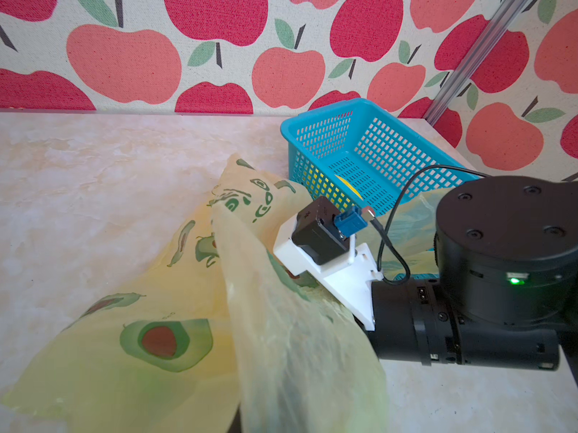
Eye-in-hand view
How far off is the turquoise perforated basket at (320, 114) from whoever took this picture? 436 millimeters
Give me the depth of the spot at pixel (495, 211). 133 millimeters
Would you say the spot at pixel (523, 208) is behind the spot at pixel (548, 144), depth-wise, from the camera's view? no
